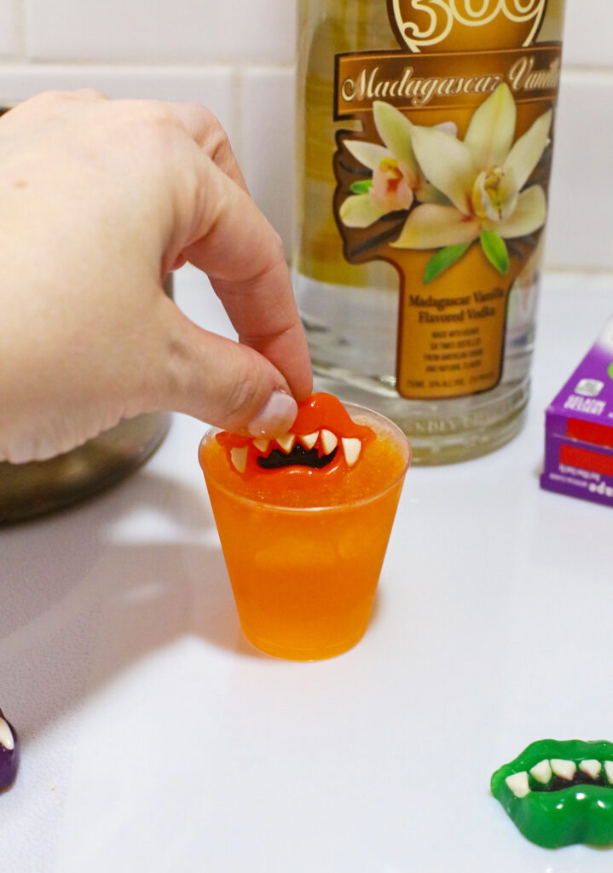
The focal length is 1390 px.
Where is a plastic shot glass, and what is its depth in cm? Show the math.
Pixel: (308, 546)
Opposite edges: (260, 648), (372, 412)
Size in the image = √((372 − 260)² + (648 − 412)²) = 261 px
Physical size ≈ 5.5 cm
Distance from the camera = focal length × physical size / size in the image = 1390 × 5.5 / 261 = 29.3 cm
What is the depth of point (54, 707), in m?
0.285
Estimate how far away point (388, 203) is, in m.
0.341
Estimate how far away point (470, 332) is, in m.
0.358
